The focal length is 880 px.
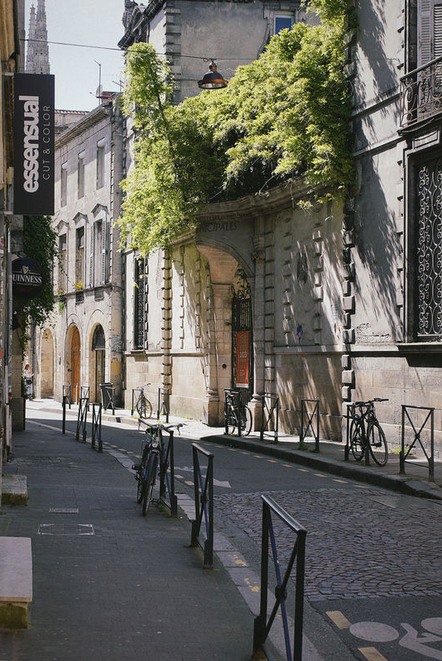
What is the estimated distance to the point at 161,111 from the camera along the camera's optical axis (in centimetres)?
2408

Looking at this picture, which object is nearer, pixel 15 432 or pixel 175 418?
pixel 15 432

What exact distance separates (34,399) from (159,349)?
17.7 metres

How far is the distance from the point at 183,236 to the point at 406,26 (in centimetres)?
1218

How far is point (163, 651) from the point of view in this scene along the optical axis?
5.09 metres

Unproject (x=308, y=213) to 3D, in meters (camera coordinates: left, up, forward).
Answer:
(-2.01, 2.70, 20.27)

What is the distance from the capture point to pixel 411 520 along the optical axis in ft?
31.9

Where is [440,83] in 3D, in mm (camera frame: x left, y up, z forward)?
(-3684, 4148, 14847)

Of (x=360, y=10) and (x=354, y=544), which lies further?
(x=360, y=10)

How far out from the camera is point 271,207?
2203cm

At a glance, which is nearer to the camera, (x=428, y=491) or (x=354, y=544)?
(x=354, y=544)

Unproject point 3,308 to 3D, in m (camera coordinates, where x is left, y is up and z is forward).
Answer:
(3.28, 0.34, 13.20)

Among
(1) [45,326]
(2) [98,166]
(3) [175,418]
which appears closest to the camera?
(3) [175,418]

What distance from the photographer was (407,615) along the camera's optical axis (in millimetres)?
6065

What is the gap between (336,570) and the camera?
24.0 feet

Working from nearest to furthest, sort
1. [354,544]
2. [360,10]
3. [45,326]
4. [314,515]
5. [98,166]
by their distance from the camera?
[354,544] → [314,515] → [360,10] → [98,166] → [45,326]

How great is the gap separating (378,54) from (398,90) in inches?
49.8

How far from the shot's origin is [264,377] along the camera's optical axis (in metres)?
22.6

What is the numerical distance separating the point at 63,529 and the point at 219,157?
16.6m

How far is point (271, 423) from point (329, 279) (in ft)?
12.9

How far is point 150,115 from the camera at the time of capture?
24.3 m

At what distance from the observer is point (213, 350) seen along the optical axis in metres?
25.4

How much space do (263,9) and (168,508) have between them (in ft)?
77.8
